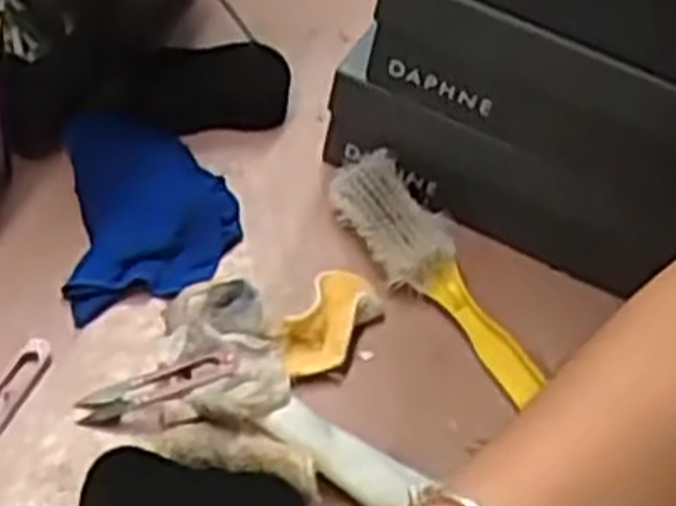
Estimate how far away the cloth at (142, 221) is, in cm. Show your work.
Endpoints: (89, 114), (87, 325)
True size ~ 14.9 cm
Apparent size = sqrt((89 - 87)**2 + (325 - 114)**2) = 211 px
Focal length ~ 1110 px
Distance = focal length * true size / apparent size = 1110 * 14.9 / 211 = 78.4 cm
